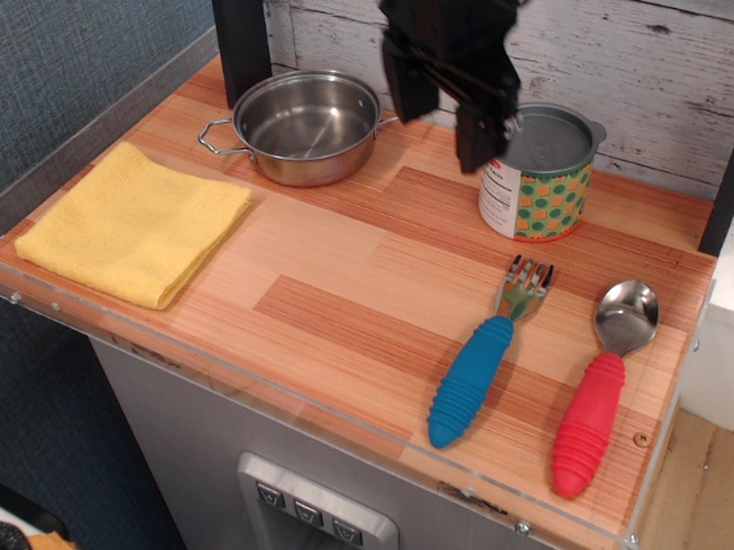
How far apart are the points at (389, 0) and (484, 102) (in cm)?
8.4
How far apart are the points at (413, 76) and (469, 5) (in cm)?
7.7
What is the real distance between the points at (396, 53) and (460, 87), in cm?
4.4
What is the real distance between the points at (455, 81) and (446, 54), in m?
0.023
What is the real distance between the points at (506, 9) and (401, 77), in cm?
7.1
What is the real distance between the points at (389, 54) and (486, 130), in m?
0.070
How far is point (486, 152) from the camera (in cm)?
41.6
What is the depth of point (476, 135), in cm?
38.7
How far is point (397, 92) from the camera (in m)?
0.434
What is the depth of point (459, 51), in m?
0.380
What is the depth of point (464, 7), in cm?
36.4
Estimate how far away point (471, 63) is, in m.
0.377
